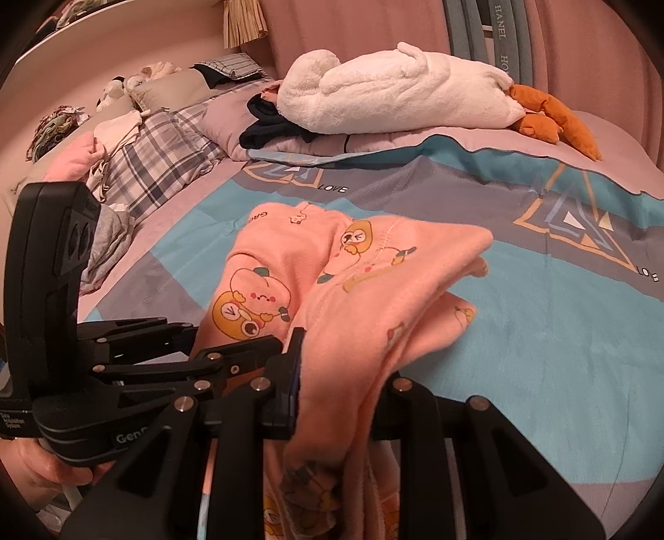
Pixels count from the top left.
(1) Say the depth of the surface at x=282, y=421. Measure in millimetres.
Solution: 66 mm
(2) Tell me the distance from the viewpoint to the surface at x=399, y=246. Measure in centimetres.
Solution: 12.3 cm
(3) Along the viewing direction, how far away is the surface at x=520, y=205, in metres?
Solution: 0.298 m
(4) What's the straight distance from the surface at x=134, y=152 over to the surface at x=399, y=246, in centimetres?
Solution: 86.4 cm
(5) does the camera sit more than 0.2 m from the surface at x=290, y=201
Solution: Yes
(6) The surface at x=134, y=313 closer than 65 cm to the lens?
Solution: Yes
